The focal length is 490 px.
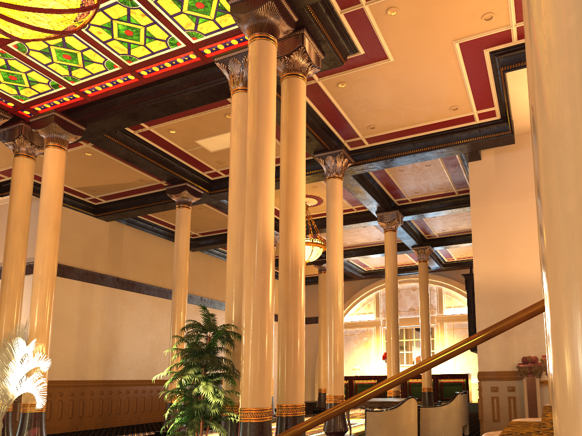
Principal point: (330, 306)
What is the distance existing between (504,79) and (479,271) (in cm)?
387

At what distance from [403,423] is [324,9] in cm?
641

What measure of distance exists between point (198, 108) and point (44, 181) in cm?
297

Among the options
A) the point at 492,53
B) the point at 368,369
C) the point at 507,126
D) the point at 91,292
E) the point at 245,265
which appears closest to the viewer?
the point at 245,265

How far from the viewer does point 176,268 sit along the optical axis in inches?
455

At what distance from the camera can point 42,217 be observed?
333 inches

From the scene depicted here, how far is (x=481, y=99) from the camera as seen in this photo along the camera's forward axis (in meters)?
8.94

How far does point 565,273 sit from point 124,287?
51.1ft

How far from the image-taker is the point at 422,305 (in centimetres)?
1740

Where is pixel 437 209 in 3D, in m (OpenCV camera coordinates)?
(3.01, -2.72, 13.95)

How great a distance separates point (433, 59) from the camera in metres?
7.81

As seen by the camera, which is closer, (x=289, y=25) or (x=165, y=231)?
(x=289, y=25)

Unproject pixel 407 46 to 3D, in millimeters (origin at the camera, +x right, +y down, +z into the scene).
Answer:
(1117, -3942, 7492)

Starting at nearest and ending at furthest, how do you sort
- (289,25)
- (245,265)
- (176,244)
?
(245,265), (289,25), (176,244)

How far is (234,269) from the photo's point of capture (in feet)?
22.0

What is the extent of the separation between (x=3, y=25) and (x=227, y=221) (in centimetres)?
931

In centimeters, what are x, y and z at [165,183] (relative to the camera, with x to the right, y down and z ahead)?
(-419, -310, 1244)

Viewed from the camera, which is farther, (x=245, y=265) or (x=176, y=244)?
(x=176, y=244)

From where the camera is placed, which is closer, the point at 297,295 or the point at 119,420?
the point at 297,295

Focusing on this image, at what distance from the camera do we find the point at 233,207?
6843 millimetres

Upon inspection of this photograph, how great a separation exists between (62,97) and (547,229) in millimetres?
10003

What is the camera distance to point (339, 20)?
6.90 m

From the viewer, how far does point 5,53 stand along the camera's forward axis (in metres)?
7.46
